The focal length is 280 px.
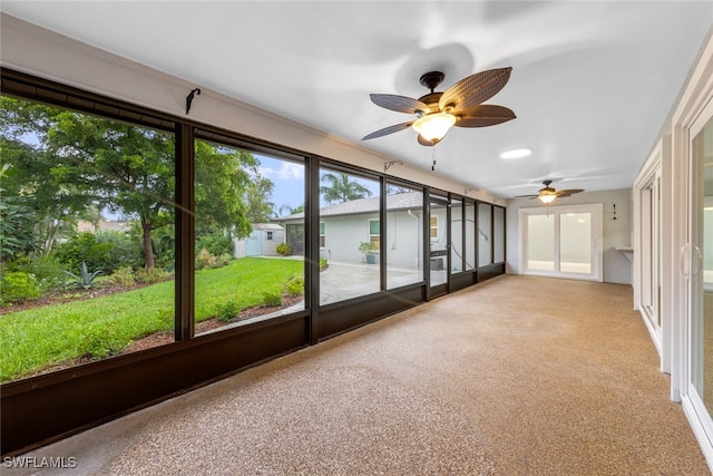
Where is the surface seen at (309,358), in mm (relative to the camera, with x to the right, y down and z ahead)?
(-482, 1225, 2898)

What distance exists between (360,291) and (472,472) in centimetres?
267

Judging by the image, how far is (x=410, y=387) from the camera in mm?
2322

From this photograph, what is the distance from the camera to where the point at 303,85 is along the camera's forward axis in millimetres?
2254

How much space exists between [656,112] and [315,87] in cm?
320

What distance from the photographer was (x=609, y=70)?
2053mm

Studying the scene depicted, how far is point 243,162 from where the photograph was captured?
2838mm

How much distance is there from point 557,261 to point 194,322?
354 inches

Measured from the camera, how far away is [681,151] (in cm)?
209

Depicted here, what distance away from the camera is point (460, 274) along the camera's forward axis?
6.38m

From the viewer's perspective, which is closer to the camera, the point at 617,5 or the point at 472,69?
the point at 617,5

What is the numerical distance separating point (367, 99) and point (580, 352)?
130 inches

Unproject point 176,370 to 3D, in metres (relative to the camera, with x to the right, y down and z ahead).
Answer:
(-1.43, 1.06, 2.27)

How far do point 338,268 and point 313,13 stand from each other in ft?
9.68

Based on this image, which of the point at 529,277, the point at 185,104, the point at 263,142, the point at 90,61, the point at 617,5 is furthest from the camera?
the point at 529,277

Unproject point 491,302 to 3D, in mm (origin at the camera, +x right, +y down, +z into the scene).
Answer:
(2438, 1164, 5129)

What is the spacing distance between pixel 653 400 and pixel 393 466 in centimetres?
208

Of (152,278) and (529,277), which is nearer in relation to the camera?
(152,278)

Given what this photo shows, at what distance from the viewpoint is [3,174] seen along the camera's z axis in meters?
1.69

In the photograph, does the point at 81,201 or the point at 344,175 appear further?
the point at 344,175

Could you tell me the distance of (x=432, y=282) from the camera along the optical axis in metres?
5.60

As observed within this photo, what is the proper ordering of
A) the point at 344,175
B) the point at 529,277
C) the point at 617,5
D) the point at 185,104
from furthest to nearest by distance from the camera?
the point at 529,277
the point at 344,175
the point at 185,104
the point at 617,5

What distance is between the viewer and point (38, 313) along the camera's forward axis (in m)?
1.81
